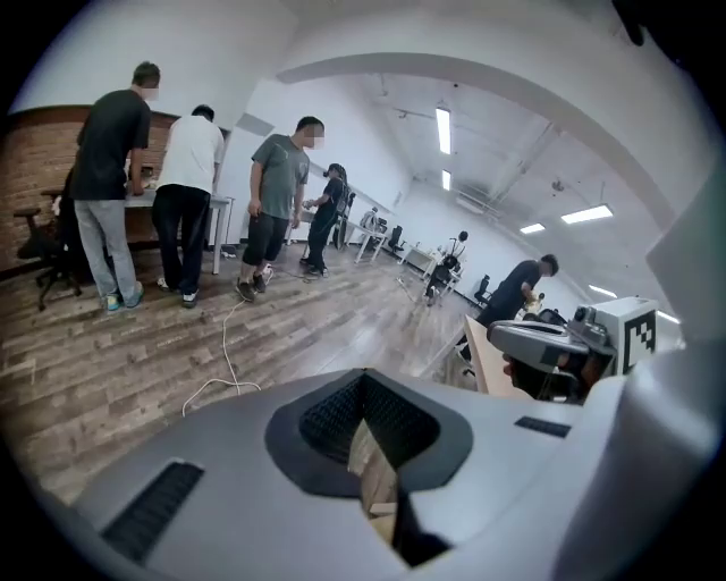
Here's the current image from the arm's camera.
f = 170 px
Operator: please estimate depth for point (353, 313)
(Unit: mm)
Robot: Depth: 2045 mm.
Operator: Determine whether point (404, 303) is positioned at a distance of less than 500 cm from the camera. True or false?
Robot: true
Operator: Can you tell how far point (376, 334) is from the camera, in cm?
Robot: Point (376, 334) sits about 187.6 cm away.
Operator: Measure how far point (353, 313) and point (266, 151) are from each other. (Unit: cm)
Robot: Looks like 181.3 cm.
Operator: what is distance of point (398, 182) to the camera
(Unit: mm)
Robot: That's 5439 mm.
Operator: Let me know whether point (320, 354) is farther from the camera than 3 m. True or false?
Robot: false
